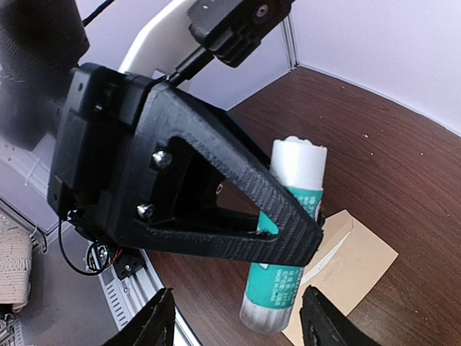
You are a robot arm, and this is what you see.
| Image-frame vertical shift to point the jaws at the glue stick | up |
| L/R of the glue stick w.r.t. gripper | right |
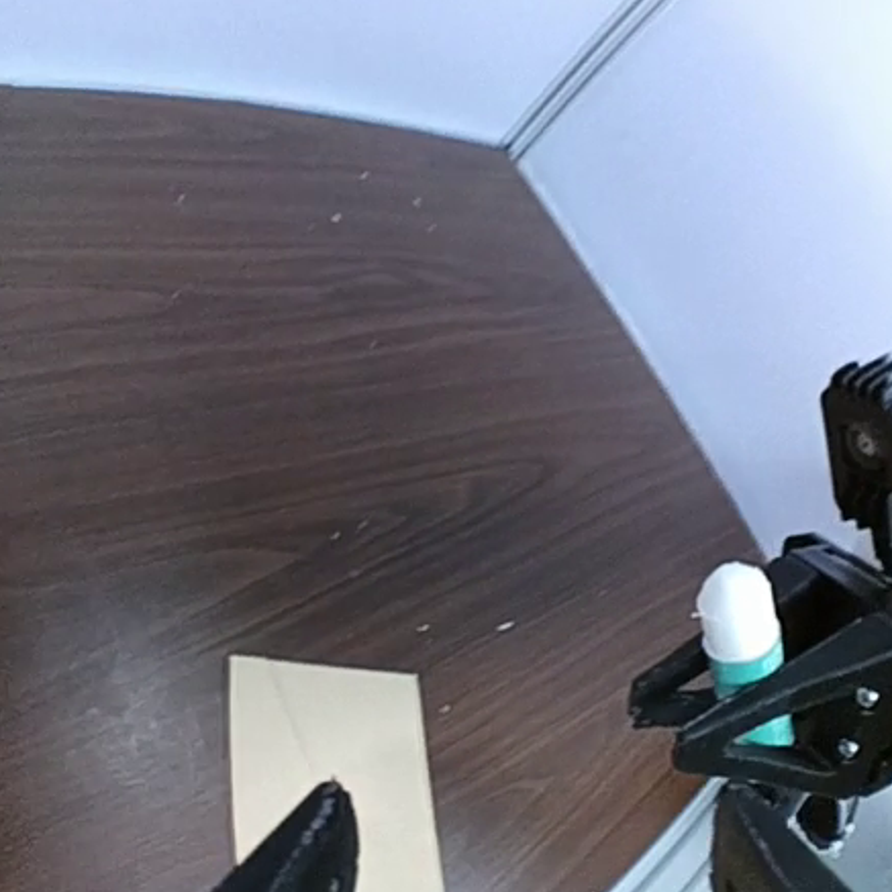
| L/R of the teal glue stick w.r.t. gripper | right |
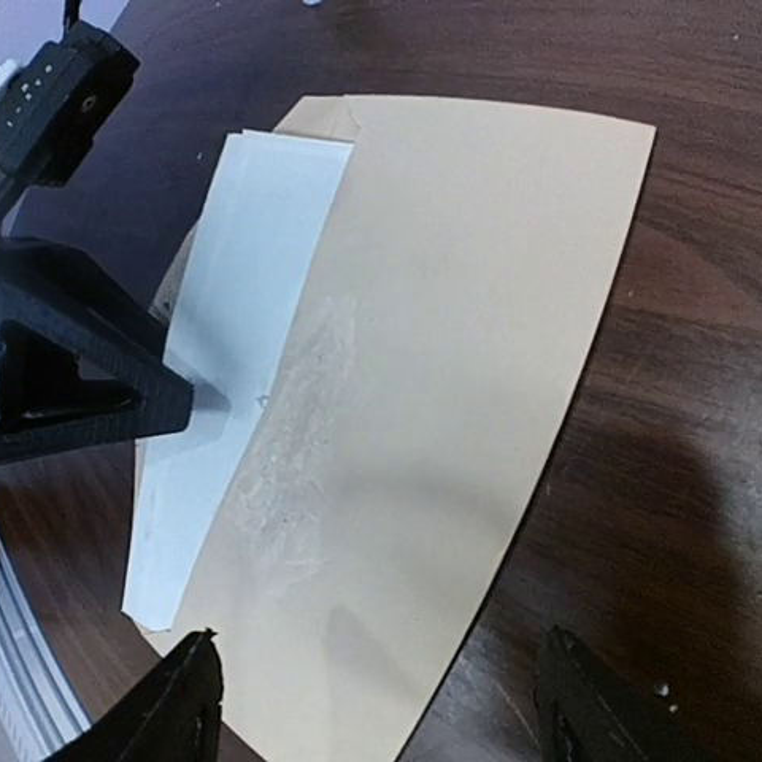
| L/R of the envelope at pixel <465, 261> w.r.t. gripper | right |
